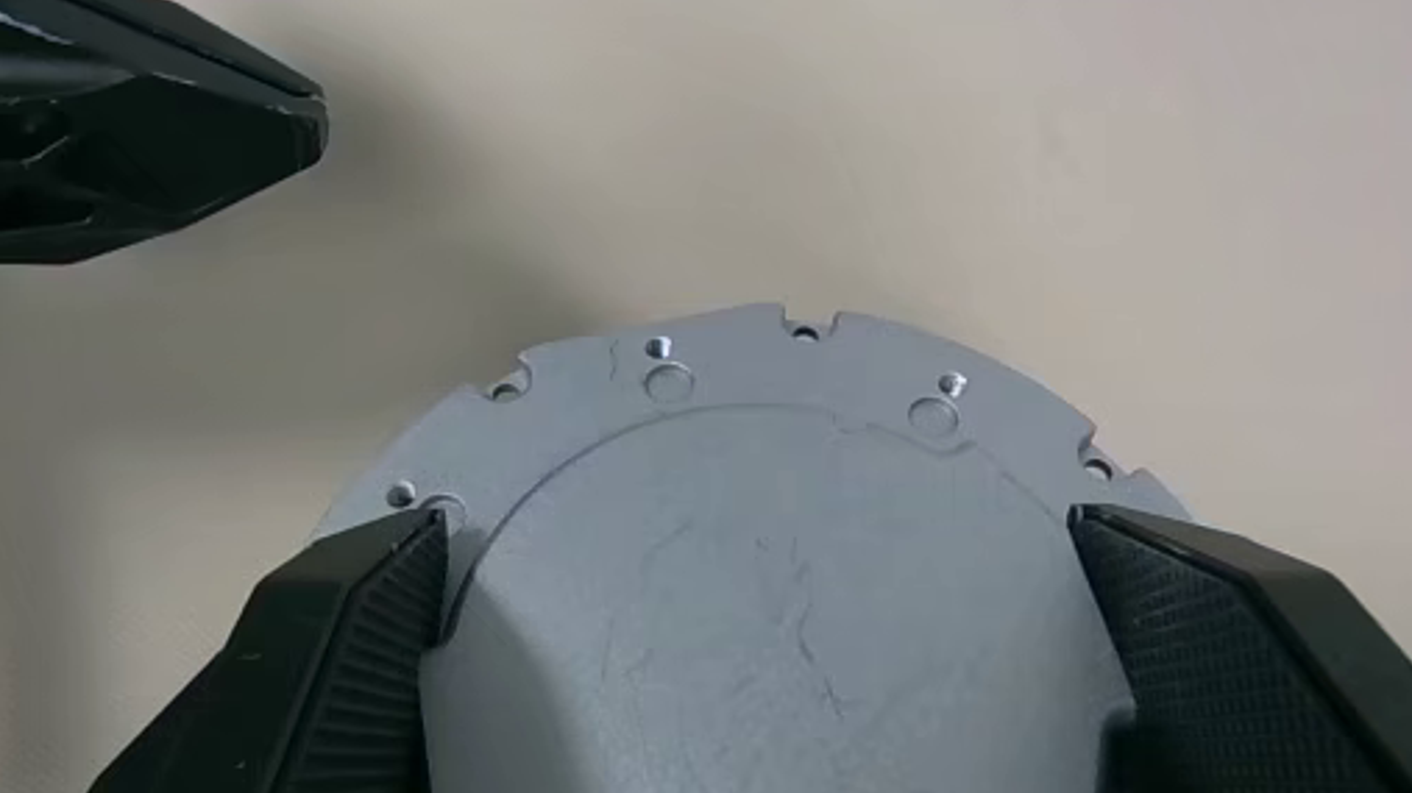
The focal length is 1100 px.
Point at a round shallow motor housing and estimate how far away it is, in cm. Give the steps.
Location: (775, 691)
Endpoints: (455, 611), (1101, 759)
Apparent span = sqrt((1101 - 455)^2 + (759 - 611)^2) = 663 px
Physical span: about 5.3 cm
Distance from the camera = focal length * physical span / apparent span = 1100 * 5.3 / 663 = 8.8 cm
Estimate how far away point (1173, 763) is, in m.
0.079
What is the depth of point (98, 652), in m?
0.132
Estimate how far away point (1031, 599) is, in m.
0.091
